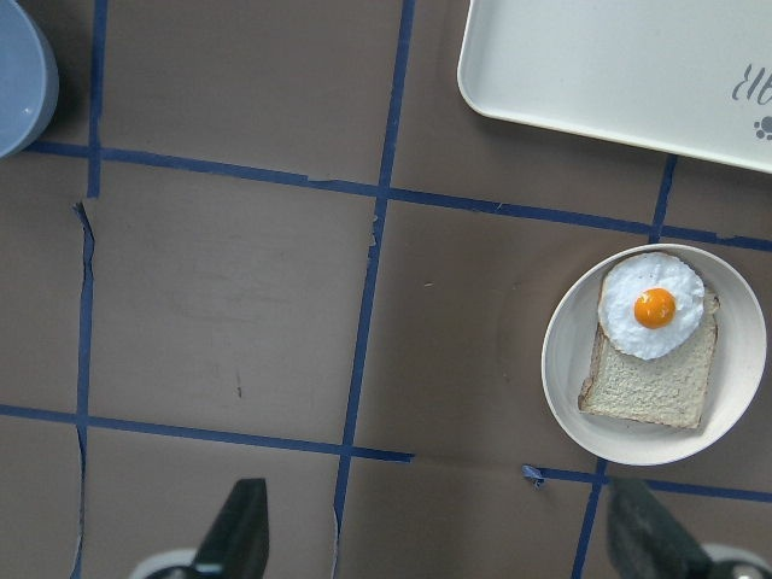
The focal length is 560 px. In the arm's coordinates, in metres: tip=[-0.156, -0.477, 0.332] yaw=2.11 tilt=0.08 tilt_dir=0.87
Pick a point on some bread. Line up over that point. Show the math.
Bread: at (660, 391)
Spot straight below the gripper: (393, 287)
Gap right in the picture ~ 0.236 m
Gap up in the picture ~ -0.095 m
Picture right, in the arm's axes = (cos(yaw), sin(yaw)) = (cos(2.11), sin(2.11)) = (-0.513, 0.858)
Picture up, in the arm's axes = (-sin(yaw), cos(yaw)) = (-0.858, -0.513)
Move = gap right * picture right + gap up * picture up = 0.236 * (-0.513, 0.858) + (-0.095) * (-0.858, -0.513) = (-0.040, 0.251) m
New position = tip + move = (-0.156, -0.477) + (-0.040, 0.251) = (-0.196, -0.226) m
Distance to move = sqrt((-0.040)**2 + 0.251**2) = 0.254 m
Lined up before moving (within 0.02 m)? 0.254 >= 0.02, so no
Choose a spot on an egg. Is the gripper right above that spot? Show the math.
Egg: at (649, 306)
Spot straight below the gripper: (393, 287)
Gap right in the picture ~ 0.213 m
Gap up in the picture ~ -0.014 m
Picture right, in the arm's axes = (cos(yaw), sin(yaw)) = (cos(2.11), sin(2.11)) = (-0.513, 0.858)
Picture up, in the arm's axes = (-sin(yaw), cos(yaw)) = (-0.858, -0.513)
Move = gap right * picture right + gap up * picture up = 0.213 * (-0.513, 0.858) + (-0.014) * (-0.858, -0.513) = (-0.097, 0.190) m
New position = tip + move = (-0.156, -0.477) + (-0.097, 0.190) = (-0.253, -0.287) m
Distance to move = sqrt((-0.097)**2 + 0.190**2) = 0.213 m
Lined up (within 0.02 m)? 0.213 >= 0.02, so no
